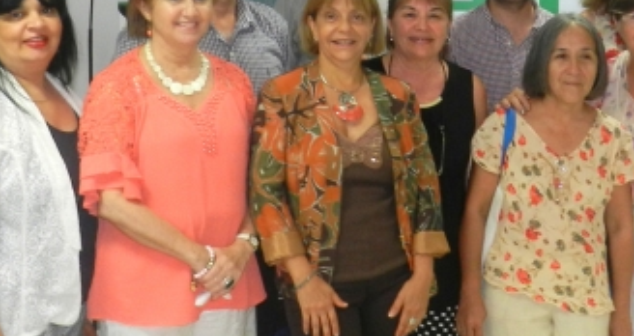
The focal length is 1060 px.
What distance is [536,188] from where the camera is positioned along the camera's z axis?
248 centimetres

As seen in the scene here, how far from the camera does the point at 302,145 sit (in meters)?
2.29

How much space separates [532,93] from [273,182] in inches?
27.1

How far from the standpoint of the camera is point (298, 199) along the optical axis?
230cm

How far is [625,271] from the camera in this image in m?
2.56

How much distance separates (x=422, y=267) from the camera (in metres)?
2.41

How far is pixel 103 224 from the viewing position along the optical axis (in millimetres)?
2220

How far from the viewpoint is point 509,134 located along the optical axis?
8.22ft

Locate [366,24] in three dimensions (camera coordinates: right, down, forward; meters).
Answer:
(0.11, -0.32, 2.36)

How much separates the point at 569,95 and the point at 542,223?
308 millimetres

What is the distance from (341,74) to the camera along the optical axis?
2368 mm

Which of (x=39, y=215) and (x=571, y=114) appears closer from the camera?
(x=39, y=215)

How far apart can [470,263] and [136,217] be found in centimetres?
89

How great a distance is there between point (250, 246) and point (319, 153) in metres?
0.25

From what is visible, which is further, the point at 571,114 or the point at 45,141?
the point at 571,114

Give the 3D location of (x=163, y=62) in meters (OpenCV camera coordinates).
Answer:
(-0.32, -0.22, 2.22)

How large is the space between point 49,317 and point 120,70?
518mm

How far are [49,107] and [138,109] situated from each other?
7.5 inches

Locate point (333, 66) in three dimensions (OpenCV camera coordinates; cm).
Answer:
(4, -23, 237)

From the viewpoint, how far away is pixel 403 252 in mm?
2401
